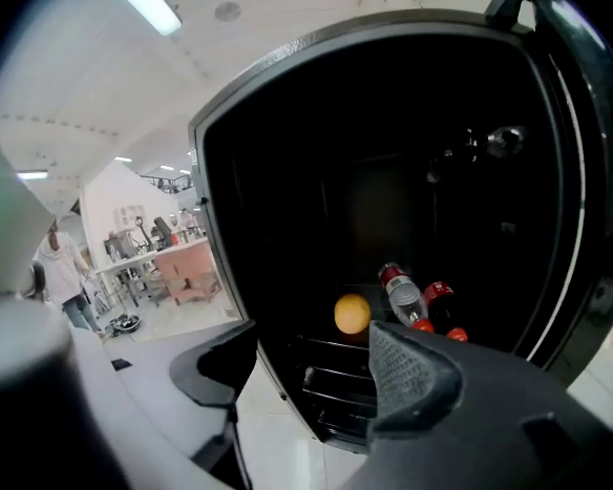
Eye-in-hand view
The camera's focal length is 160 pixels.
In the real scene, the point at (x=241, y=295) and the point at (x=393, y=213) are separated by 0.386 meters, point to point.
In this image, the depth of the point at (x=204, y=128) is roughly 0.161 meters.
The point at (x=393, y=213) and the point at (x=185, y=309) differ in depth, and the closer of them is the point at (x=393, y=213).
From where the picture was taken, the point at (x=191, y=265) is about 1.764 meters away.
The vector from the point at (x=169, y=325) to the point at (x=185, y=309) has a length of 0.353 meters.
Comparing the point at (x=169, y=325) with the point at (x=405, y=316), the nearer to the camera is the point at (x=405, y=316).
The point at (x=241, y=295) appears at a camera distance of 0.213 meters.
